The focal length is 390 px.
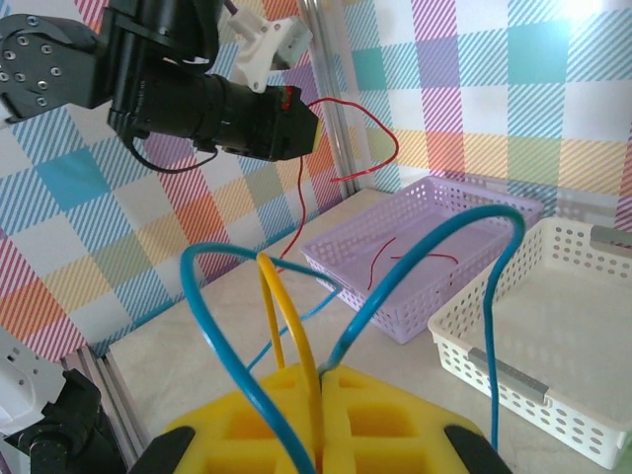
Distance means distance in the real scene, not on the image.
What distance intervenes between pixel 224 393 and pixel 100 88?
44.4 centimetres

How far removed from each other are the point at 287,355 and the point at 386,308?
0.175 metres

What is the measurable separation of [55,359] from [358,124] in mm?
821

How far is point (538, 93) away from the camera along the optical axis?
61.4 cm

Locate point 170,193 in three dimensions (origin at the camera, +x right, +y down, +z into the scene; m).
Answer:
(-0.285, -0.092, 0.782)

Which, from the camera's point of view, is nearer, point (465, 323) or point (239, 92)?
point (239, 92)

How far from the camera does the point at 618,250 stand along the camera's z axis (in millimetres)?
525

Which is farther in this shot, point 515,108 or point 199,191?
point 199,191

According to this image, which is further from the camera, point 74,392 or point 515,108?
point 515,108

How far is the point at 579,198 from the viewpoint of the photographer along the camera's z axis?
2.113ft

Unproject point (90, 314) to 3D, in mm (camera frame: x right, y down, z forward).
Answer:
(-428, 147, 745)

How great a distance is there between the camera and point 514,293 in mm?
574

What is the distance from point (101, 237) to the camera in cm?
72.1

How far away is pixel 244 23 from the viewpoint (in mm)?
339

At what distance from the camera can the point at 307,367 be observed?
8.0 centimetres

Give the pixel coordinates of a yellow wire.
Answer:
(265, 265)

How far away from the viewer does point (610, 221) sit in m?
0.625

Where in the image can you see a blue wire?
(494, 209)

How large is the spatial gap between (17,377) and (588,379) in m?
0.622
